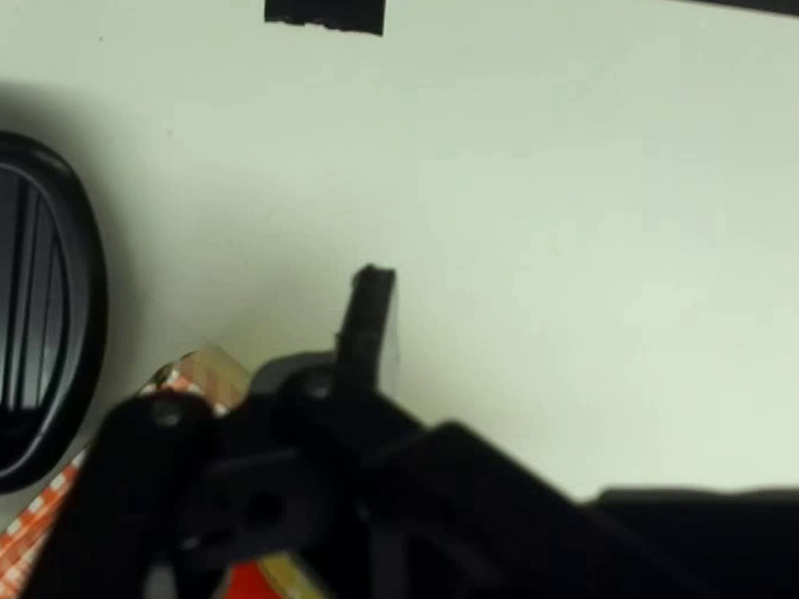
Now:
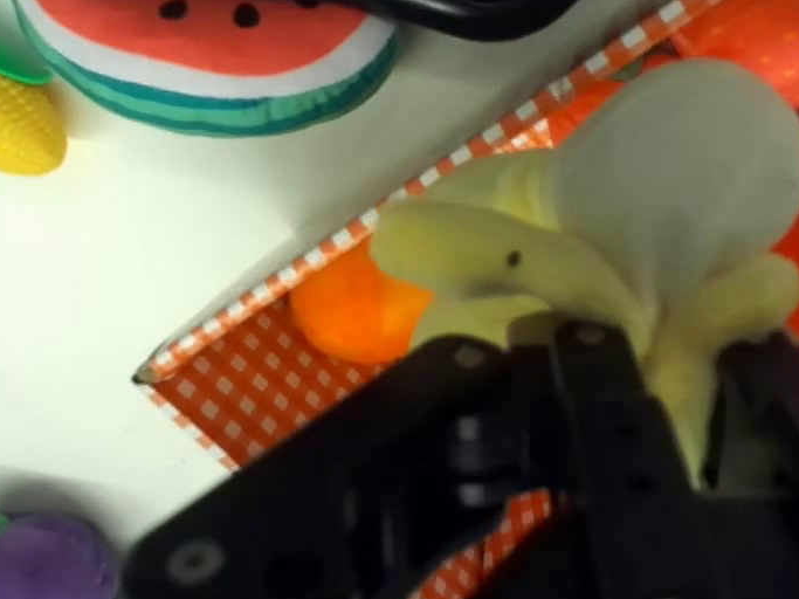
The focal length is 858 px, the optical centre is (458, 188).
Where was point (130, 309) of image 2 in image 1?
out of view
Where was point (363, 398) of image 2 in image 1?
on the gripper
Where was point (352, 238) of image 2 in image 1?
out of view
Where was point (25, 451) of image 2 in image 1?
out of view
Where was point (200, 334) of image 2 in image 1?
out of view
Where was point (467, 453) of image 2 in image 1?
on the gripper
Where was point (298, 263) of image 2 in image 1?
out of view
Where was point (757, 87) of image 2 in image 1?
out of view
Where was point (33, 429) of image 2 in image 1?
out of view
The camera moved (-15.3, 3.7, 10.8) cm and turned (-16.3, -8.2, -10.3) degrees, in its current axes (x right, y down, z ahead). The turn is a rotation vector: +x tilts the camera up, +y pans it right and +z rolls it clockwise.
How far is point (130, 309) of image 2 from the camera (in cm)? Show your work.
In image 1: out of view, so can't triangulate
Estimated depth: about 38.1 cm
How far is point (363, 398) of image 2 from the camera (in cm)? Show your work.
In image 1: it moves with the camera, so can't triangulate
Estimated depth: about 11.1 cm
